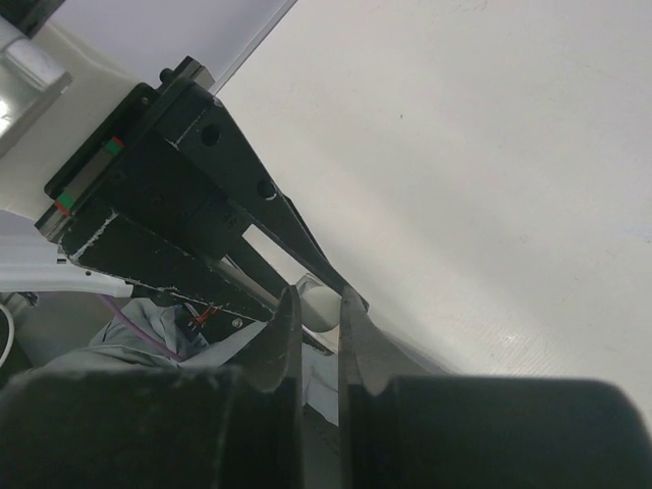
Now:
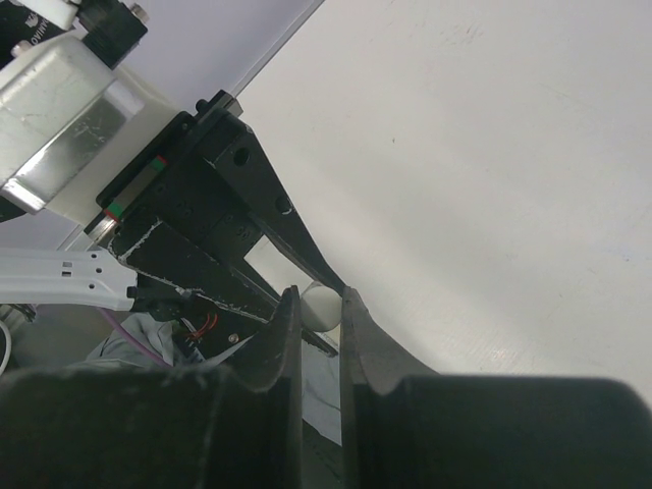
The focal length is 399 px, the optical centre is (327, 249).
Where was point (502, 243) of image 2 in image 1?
[515, 225]
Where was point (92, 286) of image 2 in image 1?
[88, 273]
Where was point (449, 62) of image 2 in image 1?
[461, 31]
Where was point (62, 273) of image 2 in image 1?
[57, 260]
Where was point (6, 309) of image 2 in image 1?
[7, 294]
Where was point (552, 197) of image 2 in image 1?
[569, 175]
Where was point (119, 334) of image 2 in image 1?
[120, 320]
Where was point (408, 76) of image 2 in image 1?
[416, 47]
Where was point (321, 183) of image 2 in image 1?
[325, 162]
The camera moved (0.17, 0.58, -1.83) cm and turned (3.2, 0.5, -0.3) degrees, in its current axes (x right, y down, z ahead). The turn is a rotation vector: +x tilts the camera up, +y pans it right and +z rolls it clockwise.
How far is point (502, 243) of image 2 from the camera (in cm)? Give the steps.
Match in image 1: (515, 225)
Lens distortion: small
With the camera's turn undone = (515, 225) rotated by (-3.2, -0.5, 0.3) degrees = (511, 248)
Parallax in x = 511 − 502 = 9 px, too small to triangulate
Depth ≈ 48.0 cm
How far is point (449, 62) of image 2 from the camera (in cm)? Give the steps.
Match in image 1: (461, 31)
Lens distortion: small
With the camera's turn undone = (461, 31) rotated by (-3.2, -0.5, 0.3) degrees = (454, 60)
Parallax in x = 454 − 449 = 5 px, too small to triangulate
Depth ≈ 58.1 cm
